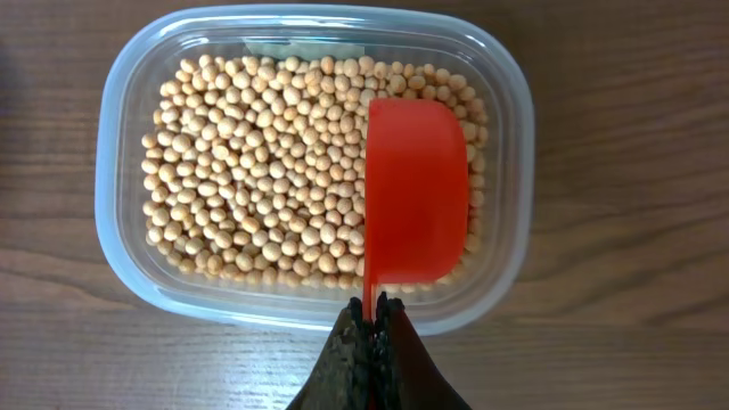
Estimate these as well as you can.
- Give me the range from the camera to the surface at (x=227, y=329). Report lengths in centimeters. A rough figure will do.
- Around 21 cm.
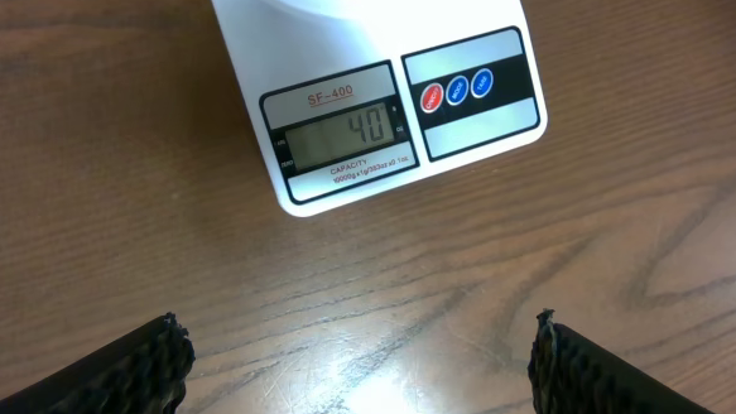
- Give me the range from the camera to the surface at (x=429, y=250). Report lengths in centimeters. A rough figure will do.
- Around 23 cm.
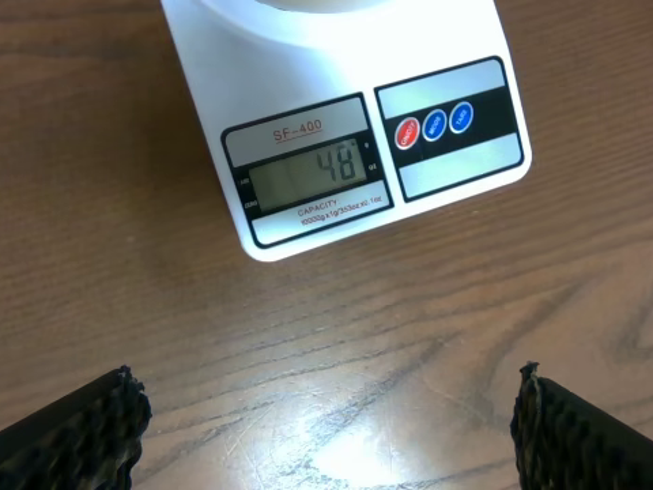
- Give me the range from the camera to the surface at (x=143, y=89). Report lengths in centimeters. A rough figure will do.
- Around 21 cm.
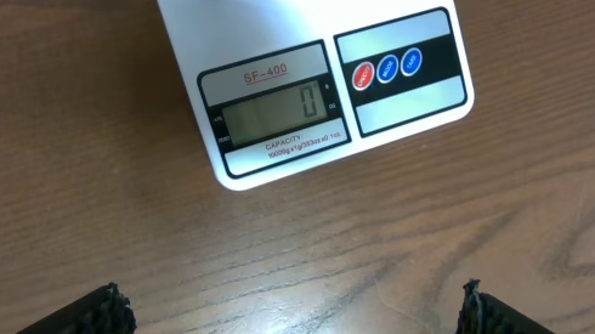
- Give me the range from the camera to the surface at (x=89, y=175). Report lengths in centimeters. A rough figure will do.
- Around 20 cm.
